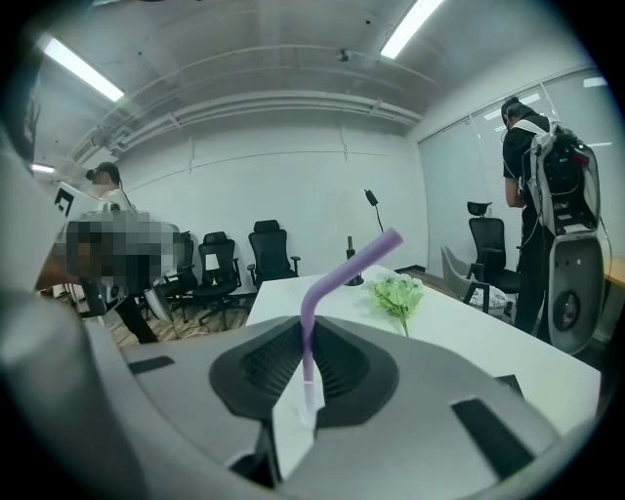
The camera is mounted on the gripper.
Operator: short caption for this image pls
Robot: Gripper's fisheye view of an office
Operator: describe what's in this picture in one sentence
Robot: A fisheye view from a gripper shows a bent purple tube over a white table with pale green flowers, with office chairs and two people in the room behind.
Operator: From where this photo was taken, how far away is the straw at (347, 266)? (Unit: feet) Number only.
Robot: 0.3
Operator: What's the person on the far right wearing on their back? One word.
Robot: Backpack
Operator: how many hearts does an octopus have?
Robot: An octopus has three hearts.
